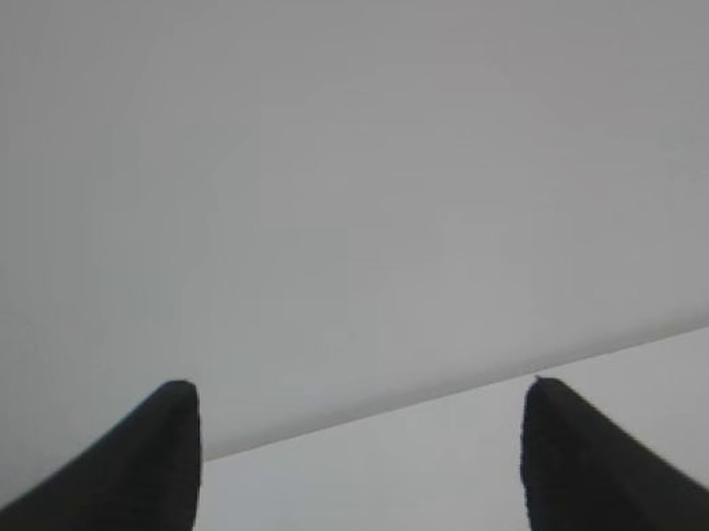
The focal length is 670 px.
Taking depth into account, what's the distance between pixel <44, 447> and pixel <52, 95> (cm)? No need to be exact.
33 centimetres
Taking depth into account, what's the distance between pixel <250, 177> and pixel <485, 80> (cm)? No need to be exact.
19 centimetres
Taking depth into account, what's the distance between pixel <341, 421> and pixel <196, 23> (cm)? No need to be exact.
39 centimetres
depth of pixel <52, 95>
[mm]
476 millimetres
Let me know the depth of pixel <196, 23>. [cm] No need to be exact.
46 centimetres
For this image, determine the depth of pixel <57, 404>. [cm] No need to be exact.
60 centimetres
